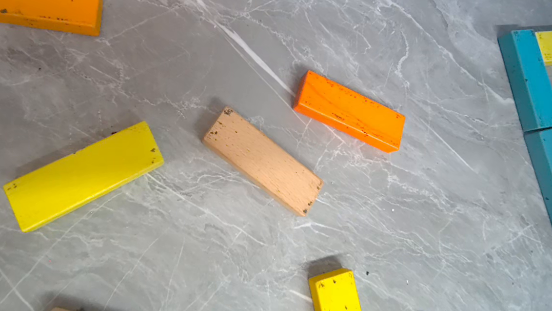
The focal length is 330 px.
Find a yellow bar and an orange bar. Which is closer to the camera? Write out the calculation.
Yellow bar: at (46, 193), depth ~ 19.8 cm
Orange bar: at (326, 101), depth ~ 25.2 cm
Depths: 19.8 < 25.2
Closer: yellow bar
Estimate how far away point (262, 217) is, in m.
0.239
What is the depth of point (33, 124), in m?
0.216
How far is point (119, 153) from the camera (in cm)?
21.1
